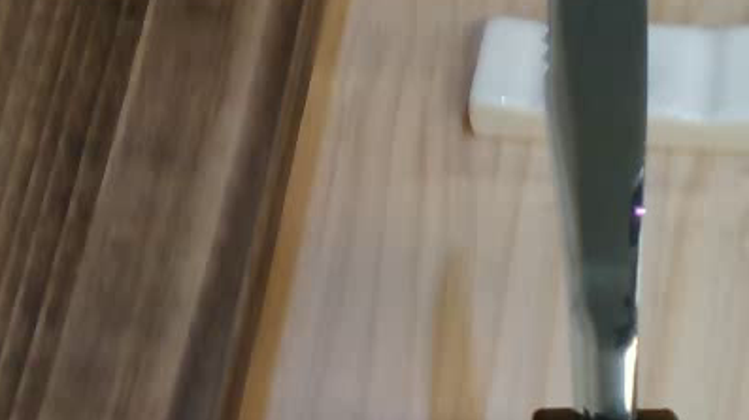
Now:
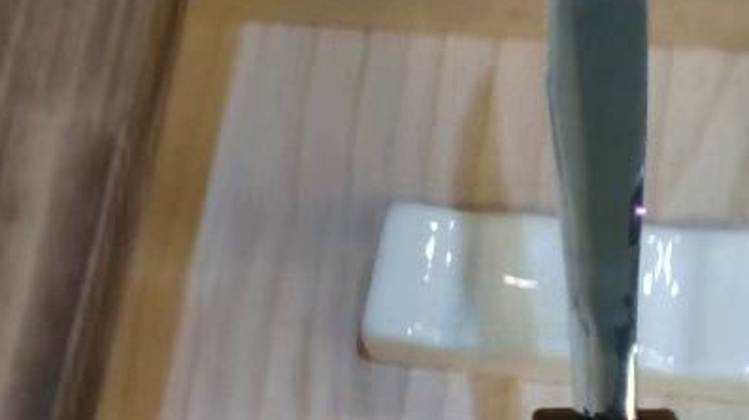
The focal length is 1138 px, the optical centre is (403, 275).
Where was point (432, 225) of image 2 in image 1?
[520, 32]
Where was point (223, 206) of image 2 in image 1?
[357, 30]
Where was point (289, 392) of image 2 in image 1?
[410, 157]
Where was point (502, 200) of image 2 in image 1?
hidden
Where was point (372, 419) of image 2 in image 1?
[474, 173]
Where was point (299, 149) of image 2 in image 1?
out of view
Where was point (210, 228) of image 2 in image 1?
[347, 46]
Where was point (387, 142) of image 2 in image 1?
out of view
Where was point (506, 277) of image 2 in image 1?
hidden
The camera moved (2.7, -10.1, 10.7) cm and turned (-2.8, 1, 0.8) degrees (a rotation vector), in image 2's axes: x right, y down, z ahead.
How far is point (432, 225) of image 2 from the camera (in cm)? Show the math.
In image 1: (520, 32)
Lens distortion: small
Corrected for the turn = (520, 32) rotated by (2.8, -1, -0.8) degrees = (497, -28)
Disparity in y = -28 - 225 = -253 px
Pixels from centre = -28 - 275 = -303 px
Depth = (focal length * move down - pixels from centre * move ahead) / disparity = (1138 * (-10.1) - (-303) * 10.7) / (-253) = (-11493.8 - (-3242.1)) / (-253) = -8251.7 / (-253) = 32.6 cm
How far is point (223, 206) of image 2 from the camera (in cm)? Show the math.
In image 1: (357, 30)
Lens distortion: small
Corrected for the turn = (357, 30) rotated by (2.8, -1, -0.8) degrees = (333, -28)
Disparity in y = -28 - 206 = -234 px
Pixels from centre = -28 - 275 = -303 px
Depth = (focal length * move down - pixels from centre * move ahead) / disparity = (1138 * (-10.1) - (-303) * 10.7) / (-234) = (-11493.8 - (-3242.1)) / (-234) = -8251.7 / (-234) = 35.3 cm
